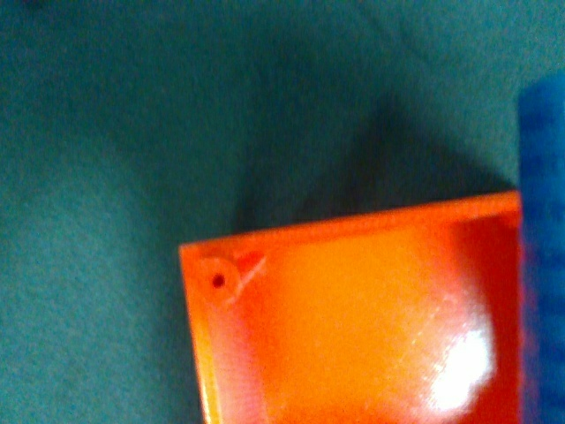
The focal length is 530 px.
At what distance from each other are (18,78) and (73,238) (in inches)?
2.28

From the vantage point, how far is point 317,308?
0.18 meters

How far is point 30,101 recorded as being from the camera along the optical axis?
18.6 centimetres

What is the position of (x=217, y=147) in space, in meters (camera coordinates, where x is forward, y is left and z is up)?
(0.184, 0.023, 0.023)

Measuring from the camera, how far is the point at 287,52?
7.24 inches

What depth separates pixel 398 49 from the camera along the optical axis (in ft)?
0.60

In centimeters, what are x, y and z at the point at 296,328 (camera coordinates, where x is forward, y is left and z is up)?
(18.3, -0.4, -3.9)

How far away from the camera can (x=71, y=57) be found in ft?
0.61

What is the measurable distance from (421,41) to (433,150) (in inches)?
1.46

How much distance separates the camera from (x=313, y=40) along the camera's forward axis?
18.4 centimetres

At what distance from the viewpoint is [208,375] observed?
0.10 metres

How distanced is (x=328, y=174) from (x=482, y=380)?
0.283 ft

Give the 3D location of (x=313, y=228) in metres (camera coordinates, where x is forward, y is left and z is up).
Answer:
(0.104, -0.006, -0.003)

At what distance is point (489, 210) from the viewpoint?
105 mm

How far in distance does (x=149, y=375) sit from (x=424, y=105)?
0.432 feet

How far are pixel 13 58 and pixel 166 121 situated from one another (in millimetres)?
57

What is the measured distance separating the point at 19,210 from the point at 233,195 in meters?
0.07

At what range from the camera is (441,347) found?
0.596 ft
